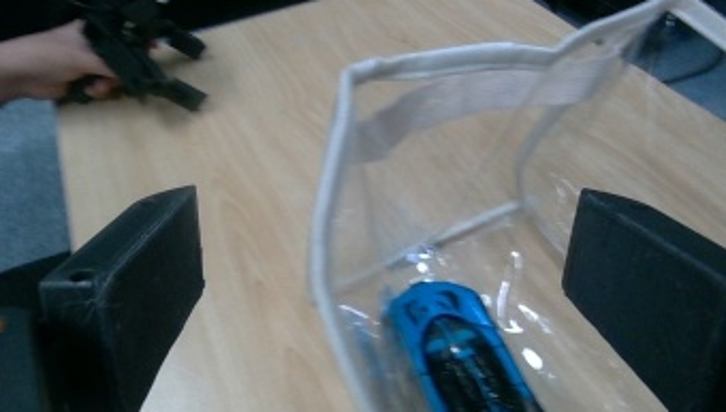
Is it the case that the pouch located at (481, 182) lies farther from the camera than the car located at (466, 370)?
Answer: Yes.
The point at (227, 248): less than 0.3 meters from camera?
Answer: No.
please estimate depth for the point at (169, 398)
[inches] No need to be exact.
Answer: 12 inches.
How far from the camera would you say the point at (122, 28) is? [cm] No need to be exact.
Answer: 42 centimeters.
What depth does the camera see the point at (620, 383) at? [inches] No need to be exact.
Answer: 12 inches.
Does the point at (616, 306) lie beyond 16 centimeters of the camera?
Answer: No.
